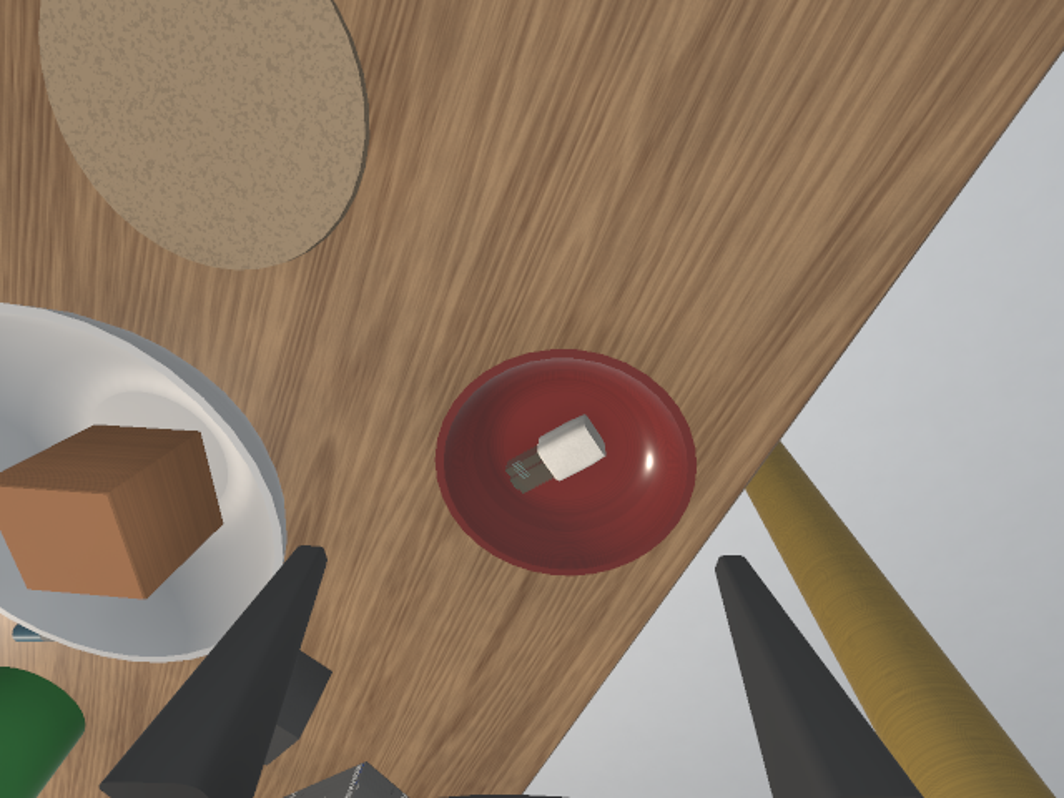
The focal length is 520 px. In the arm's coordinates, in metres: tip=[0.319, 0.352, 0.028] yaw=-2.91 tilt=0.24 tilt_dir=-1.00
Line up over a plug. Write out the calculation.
Plug: pixel (557, 454)
Spot straight below the gripper: (540, 431)
Error right in the picture ≈ 0.008 m
Error up in the picture ≈ -0.002 m
Picture right, in the arm's axes = (cos(yaw), sin(yaw)) = (cos(-2.91), sin(-2.91)) = (-0.973, -0.230)
Picture up, in the arm's axes = (-sin(yaw), cos(yaw)) = (0.230, -0.973)
Move = error right * picture right + error up * picture up = 0.008 * (-0.973, -0.230) + (-0.002) * (0.230, -0.973) = (-0.008, 0.000) m
Goal = tip + move = (0.319, 0.352) + (-0.008, 0.000) = (0.311, 0.352) m
Distance to move = sqrt((-0.008)^2 + 0.000^2) = 0.008 m
Lined up to begin with (within 0.02 m)? 0.008 < 0.02, so yes
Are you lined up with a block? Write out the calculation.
Block: pixel (108, 511)
Spot straight below the gripper: (540, 431)
Error right in the picture ≈ -0.134 m
Error up in the picture ≈ -0.017 m
Picture right, in the arm's axes = (cos(yaw), sin(yaw)) = (cos(-2.91), sin(-2.91)) = (-0.973, -0.230)
Picture up, in the arm's axes = (-sin(yaw), cos(yaw)) = (0.230, -0.973)
Move = error right * picture right + error up * picture up = -0.134 * (-0.973, -0.230) + (-0.017) * (0.230, -0.973) = (0.126, 0.047) m
Goal = tip + move = (0.319, 0.352) + (0.126, 0.047) = (0.445, 0.399) m
Distance to move = sqrt(0.126^2 + 0.047^2) = 0.134 m
Lined up (within 0.02 m)? 0.134 >= 0.02, so no
